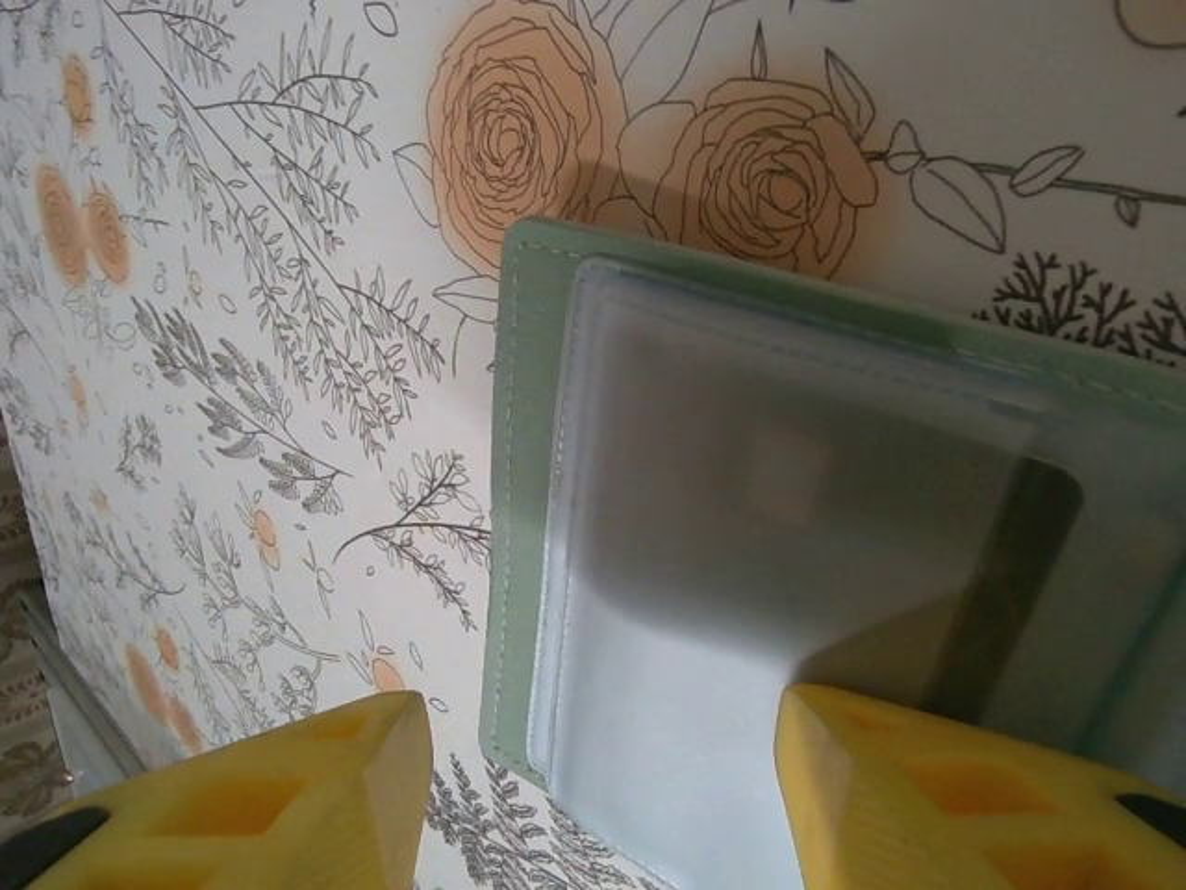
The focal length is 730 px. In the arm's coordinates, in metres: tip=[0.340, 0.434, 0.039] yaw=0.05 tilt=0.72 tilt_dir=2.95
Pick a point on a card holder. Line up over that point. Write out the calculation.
Card holder: at (508, 464)
Where the gripper would land: (669, 672)
Gap right in the picture ≈ -0.031 m
Gap up in the picture ≈ 0.026 m
Picture right, in the arm's axes = (cos(yaw), sin(yaw)) = (cos(0.05), sin(0.05)) = (0.999, 0.050)
Picture up, in the arm's axes = (-sin(yaw), cos(yaw)) = (-0.050, 0.999)
Move = gap right × picture right + gap up × picture up = -0.031 × (0.999, 0.050) + 0.026 × (-0.050, 0.999) = (-0.032, 0.024) m
Goal = tip + move = (0.340, 0.434) + (-0.032, 0.024) = (0.308, 0.458) m
Distance to move = √((-0.032)² + 0.024²) = 0.040 m
Lined up before moving (within 0.02 m)? 0.040 ≥ 0.02, so no
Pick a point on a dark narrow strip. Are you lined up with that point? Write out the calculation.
Dark narrow strip: at (1010, 575)
Where the gripper would land: (669, 672)
Gap right in the picture ≈ 0.039 m
Gap up in the picture ≈ 0.026 m
Picture right, in the arm's axes = (cos(yaw), sin(yaw)) = (cos(0.05), sin(0.05)) = (0.999, 0.050)
Picture up, in the arm's axes = (-sin(yaw), cos(yaw)) = (-0.050, 0.999)
Move = gap right × picture right + gap up × picture up = 0.039 × (0.999, 0.050) + 0.026 × (-0.050, 0.999) = (0.038, 0.028) m
Goal = tip + move = (0.340, 0.434) + (0.038, 0.028) = (0.378, 0.462) m
Distance to move = √(0.038² + 0.028²) = 0.047 m
Lined up (within 0.02 m)? 0.047 ≥ 0.02, so no
